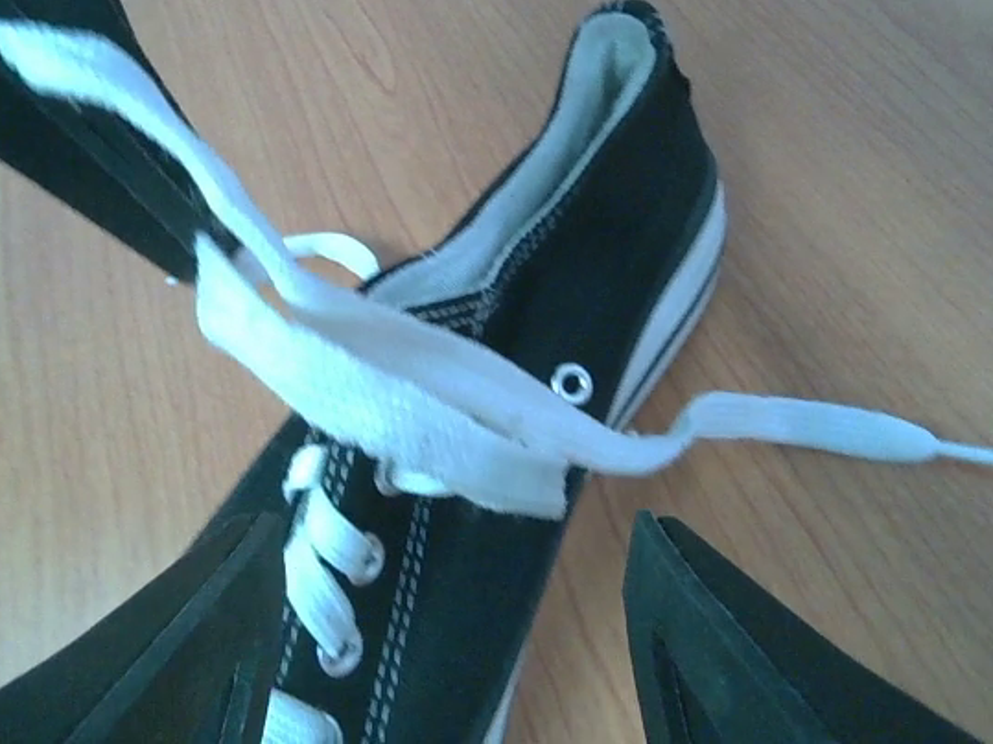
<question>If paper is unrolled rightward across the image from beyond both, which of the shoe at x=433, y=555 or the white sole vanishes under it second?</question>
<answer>the white sole</answer>
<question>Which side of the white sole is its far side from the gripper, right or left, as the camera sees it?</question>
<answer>right</answer>
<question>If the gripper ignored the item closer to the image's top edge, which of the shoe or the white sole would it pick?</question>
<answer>the shoe</answer>
